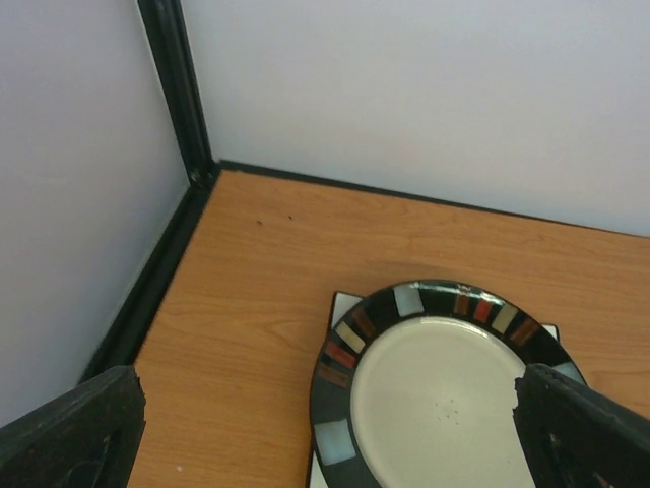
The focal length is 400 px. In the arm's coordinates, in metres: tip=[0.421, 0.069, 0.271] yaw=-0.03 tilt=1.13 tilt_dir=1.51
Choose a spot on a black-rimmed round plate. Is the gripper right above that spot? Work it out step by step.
Black-rimmed round plate: pixel (413, 397)
Where the gripper would land: below the image
Gap right in the image ≈ 0.086 m
Gap up in the image ≈ 0.077 m
Image right, in the arm's axes = (cos(yaw), sin(yaw)) = (cos(-0.03), sin(-0.03)) = (1.000, -0.030)
Image up, in the arm's axes = (-sin(yaw), cos(yaw)) = (0.030, 1.000)
Move = gap right × image right + gap up × image up = 0.086 × (1.000, -0.030) + 0.077 × (0.030, 1.000) = (0.088, 0.074) m
New position = tip + move = (0.421, 0.069) + (0.088, 0.074) = (0.509, 0.143) m
Distance to move = √(0.088² + 0.074²) = 0.115 m
Lined up (within 0.02 m)? 0.115 ≥ 0.02, so no
